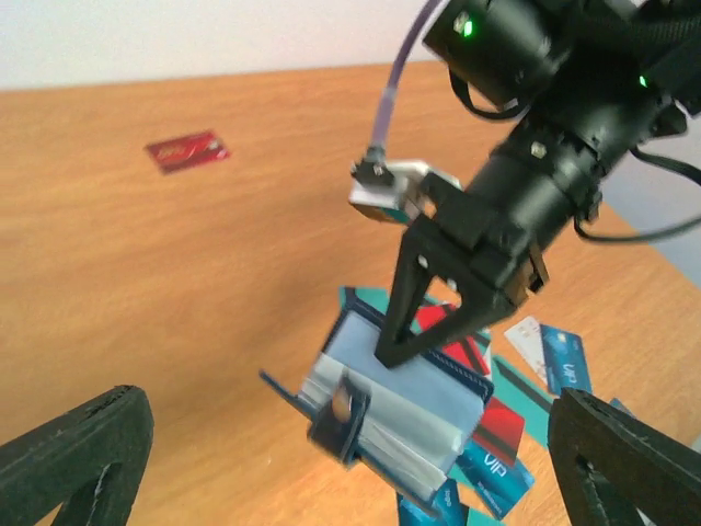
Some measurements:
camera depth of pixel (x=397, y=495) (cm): 33.6
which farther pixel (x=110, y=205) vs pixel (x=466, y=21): pixel (x=110, y=205)
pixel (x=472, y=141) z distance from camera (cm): 69.3
